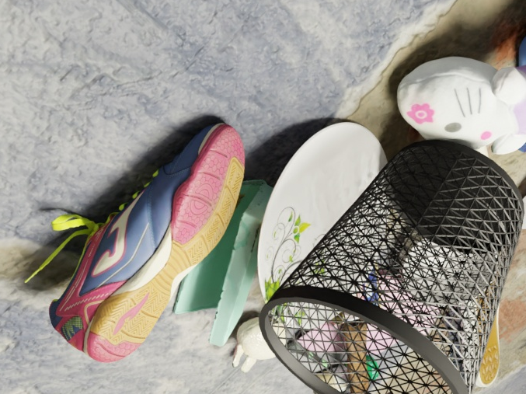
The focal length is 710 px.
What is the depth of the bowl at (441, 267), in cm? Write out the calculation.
Endpoints: (402, 257), (494, 281)
True size ~ 13.0 cm
Size in the image = sqrt((494 - 402)**2 + (281 - 257)**2) = 95 px
Depth = focal length * true size / size in the image = 710 * 13.0 / 95 = 97.2 cm
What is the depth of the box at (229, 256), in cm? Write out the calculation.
Endpoints: (259, 179), (186, 313)
True size ~ 16.3 cm
Size in the image = sqrt((259 - 186)**2 + (313 - 179)**2) = 153 px
Depth = focal length * true size / size in the image = 710 * 16.3 / 153 = 75.6 cm
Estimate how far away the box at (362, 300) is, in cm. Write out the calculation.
Endpoints: (275, 294), (420, 277)
True size ~ 21.3 cm
Size in the image = sqrt((420 - 275)**2 + (294 - 277)**2) = 146 px
Depth = focal length * true size / size in the image = 710 * 21.3 / 146 = 103.6 cm
